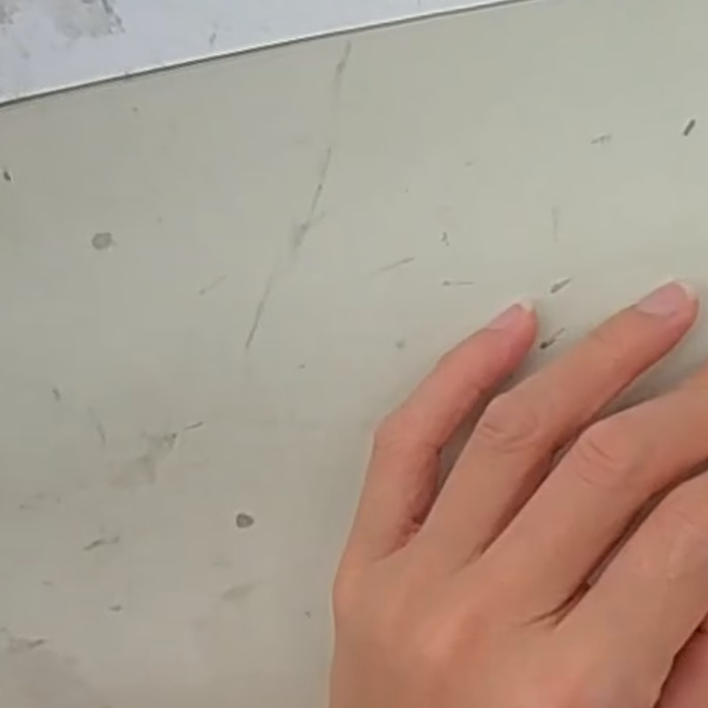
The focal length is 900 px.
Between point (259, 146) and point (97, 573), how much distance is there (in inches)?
4.67

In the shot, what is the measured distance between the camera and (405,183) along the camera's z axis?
0.217 m

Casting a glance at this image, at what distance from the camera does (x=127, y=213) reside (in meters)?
0.233

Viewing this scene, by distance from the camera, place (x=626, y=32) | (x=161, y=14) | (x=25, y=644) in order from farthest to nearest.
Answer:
1. (x=25, y=644)
2. (x=161, y=14)
3. (x=626, y=32)

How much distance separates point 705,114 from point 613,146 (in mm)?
22

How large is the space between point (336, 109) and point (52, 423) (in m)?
0.109

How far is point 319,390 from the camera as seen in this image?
0.225 metres

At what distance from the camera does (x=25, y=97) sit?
0.234 metres

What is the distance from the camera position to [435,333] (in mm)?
218

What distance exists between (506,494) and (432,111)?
9.3 centimetres

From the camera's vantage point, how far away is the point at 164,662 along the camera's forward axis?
240 mm

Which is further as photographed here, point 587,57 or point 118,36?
point 118,36

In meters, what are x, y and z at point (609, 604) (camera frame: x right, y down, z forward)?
(0.047, 0.046, 0.162)

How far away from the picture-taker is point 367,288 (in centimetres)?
21.9

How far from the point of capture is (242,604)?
9.20 inches

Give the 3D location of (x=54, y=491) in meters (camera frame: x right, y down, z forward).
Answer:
(-0.078, 0.036, 0.244)

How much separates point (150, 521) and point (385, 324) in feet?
0.265

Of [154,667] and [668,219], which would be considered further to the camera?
[154,667]

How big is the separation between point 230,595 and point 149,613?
0.077ft

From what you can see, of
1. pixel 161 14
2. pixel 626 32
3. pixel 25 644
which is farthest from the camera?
pixel 25 644

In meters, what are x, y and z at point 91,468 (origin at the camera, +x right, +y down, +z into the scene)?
(-0.068, 0.030, 0.241)

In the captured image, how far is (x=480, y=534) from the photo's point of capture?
182 millimetres
